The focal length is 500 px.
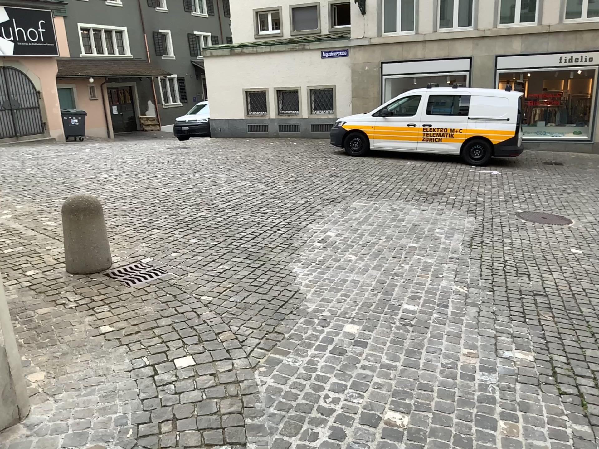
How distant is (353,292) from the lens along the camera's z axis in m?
4.10

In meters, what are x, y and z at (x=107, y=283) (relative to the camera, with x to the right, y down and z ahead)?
(-1.56, 0.49, 4.16)

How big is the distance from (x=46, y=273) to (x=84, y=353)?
1635mm

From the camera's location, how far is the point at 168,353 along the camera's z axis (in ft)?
10.0

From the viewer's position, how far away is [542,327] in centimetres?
361

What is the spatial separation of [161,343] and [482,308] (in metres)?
2.43

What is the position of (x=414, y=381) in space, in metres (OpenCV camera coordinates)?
(0.68, 0.89, 2.83)

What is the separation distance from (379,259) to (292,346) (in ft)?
6.65

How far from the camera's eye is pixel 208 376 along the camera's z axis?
2805mm

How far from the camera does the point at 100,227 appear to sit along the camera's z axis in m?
4.47

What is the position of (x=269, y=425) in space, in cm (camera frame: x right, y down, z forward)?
(-12, 97, 241)

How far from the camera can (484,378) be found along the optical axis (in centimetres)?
288

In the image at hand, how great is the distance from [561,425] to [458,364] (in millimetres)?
652

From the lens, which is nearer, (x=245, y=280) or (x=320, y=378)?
(x=320, y=378)

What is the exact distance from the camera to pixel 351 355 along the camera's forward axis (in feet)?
10.1

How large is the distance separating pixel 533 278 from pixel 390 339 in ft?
6.81

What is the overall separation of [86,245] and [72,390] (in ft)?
6.63

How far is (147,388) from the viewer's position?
2.68 m

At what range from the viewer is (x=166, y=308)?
3678mm
